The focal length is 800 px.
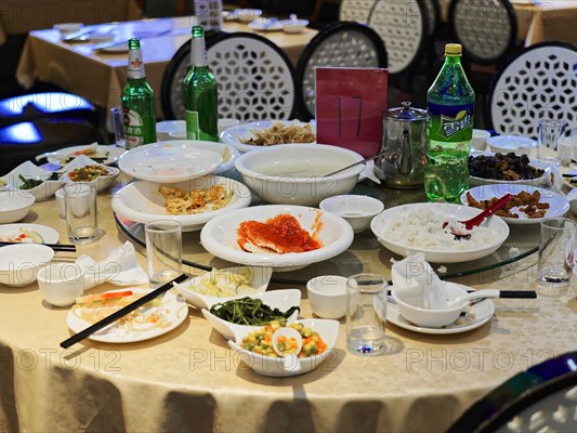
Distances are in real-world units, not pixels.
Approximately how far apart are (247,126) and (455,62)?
2.77 ft

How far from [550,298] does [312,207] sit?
0.64 metres

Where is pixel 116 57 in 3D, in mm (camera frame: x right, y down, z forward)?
(-859, -792, 4019)

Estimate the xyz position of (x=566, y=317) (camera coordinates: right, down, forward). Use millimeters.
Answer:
(562, 205, 1619)

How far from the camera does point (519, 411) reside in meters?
1.02

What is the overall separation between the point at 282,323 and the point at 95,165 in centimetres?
119

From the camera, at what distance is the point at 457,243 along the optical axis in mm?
1791

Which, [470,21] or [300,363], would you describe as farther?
[470,21]

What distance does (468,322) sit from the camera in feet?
5.15

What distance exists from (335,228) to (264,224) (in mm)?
172

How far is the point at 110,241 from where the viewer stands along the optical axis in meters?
2.02

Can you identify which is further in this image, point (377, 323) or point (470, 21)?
point (470, 21)

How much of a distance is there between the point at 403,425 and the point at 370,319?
0.70 ft

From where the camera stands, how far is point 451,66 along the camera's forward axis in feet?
6.58

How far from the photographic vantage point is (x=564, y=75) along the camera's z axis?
332 centimetres

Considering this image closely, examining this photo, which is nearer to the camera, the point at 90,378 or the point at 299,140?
the point at 90,378

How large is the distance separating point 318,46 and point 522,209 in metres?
2.02

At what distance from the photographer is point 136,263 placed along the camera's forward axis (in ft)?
6.09

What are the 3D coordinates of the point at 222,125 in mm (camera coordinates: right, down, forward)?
(-233, -322, 2832)

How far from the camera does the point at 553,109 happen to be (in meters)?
3.36

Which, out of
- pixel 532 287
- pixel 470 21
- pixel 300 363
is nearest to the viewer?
pixel 300 363

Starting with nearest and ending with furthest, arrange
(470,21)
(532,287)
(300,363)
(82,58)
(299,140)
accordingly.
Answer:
(300,363) → (532,287) → (299,140) → (82,58) → (470,21)

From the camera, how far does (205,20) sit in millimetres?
4356
